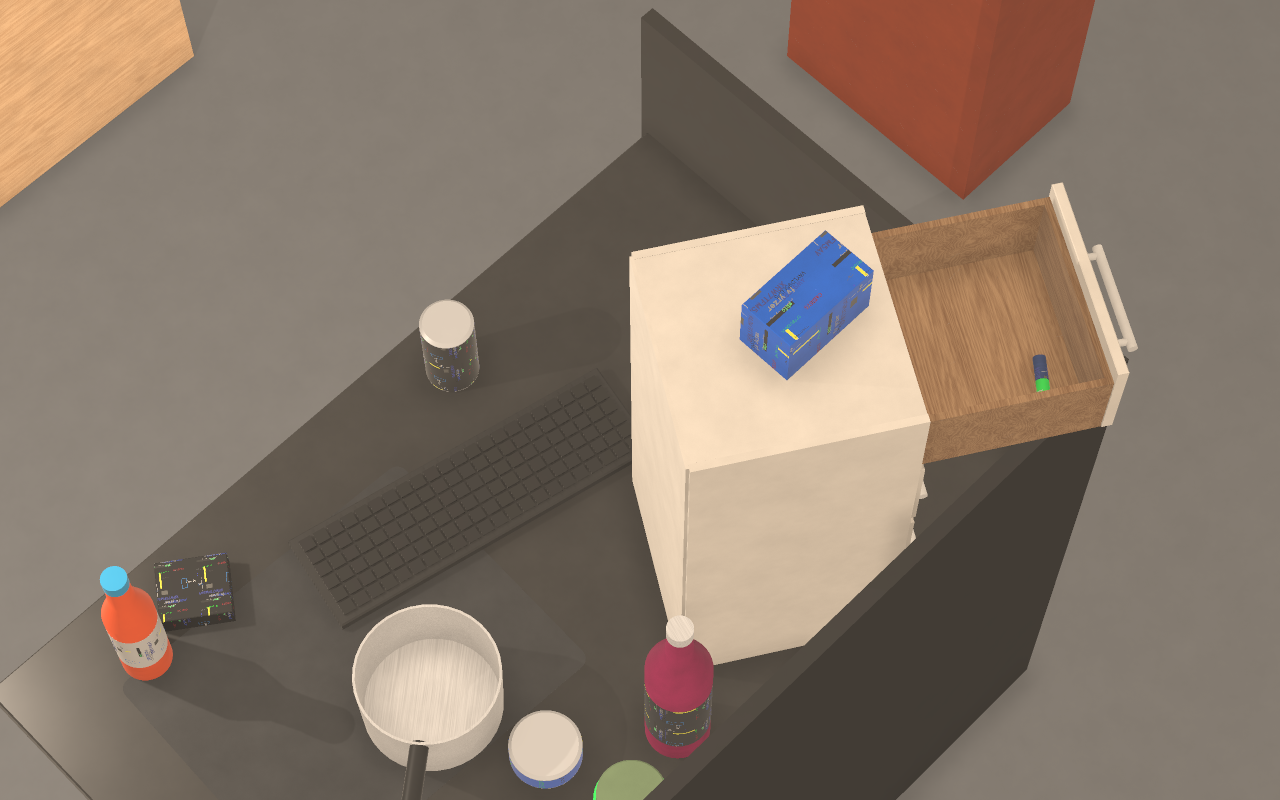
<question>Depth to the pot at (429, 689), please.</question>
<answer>3.25 m.</answer>
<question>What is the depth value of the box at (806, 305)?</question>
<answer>2.78 m.</answer>
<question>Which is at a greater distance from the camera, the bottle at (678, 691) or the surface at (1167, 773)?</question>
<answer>The surface at (1167, 773).</answer>
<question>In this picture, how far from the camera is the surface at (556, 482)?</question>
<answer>3.35 m.</answer>
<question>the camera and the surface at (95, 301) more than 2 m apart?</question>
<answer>Yes.</answer>
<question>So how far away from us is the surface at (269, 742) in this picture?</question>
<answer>3.22 m.</answer>
